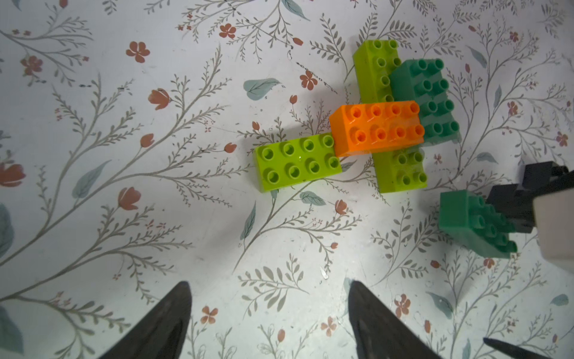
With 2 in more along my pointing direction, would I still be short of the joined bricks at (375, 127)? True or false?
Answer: True
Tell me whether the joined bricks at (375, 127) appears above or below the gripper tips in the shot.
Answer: Above
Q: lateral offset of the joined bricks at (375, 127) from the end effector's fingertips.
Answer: Right by 78 mm
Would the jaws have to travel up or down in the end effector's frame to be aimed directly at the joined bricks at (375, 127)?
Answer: Up
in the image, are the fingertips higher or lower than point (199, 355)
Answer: Higher
